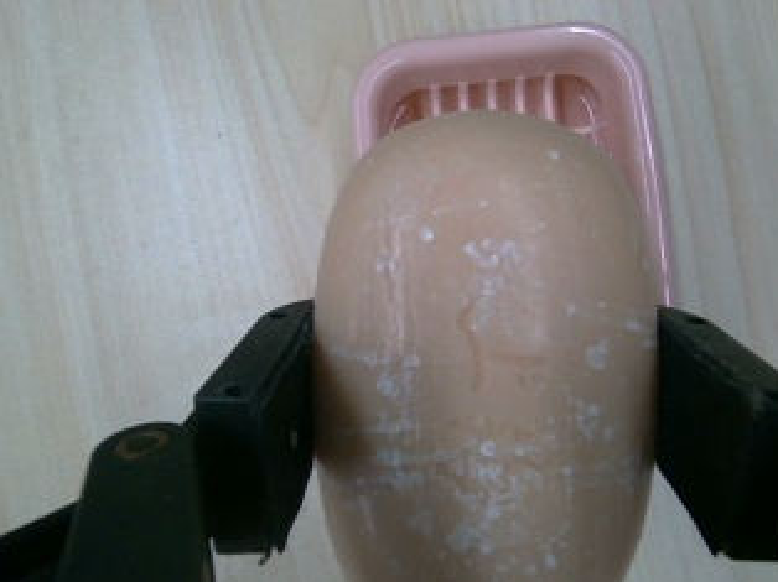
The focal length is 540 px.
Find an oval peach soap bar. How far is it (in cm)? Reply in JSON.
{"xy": [486, 318], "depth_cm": 6.8}
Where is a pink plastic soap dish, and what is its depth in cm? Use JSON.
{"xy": [558, 73], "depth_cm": 14.9}
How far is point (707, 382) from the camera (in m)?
0.073
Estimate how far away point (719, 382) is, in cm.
7.0
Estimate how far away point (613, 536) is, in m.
0.072
